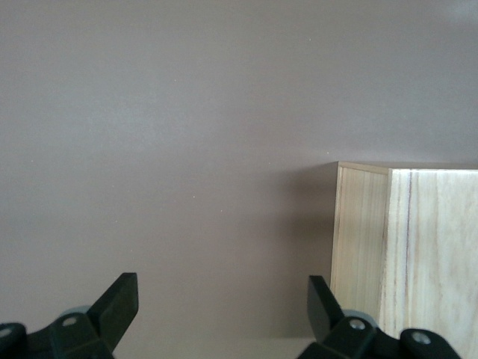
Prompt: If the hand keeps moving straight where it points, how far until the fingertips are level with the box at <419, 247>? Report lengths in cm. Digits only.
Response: 26.2

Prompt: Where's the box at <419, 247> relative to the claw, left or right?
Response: right

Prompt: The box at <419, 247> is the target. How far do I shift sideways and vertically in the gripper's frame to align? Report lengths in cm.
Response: 27.6 right, 5.9 down

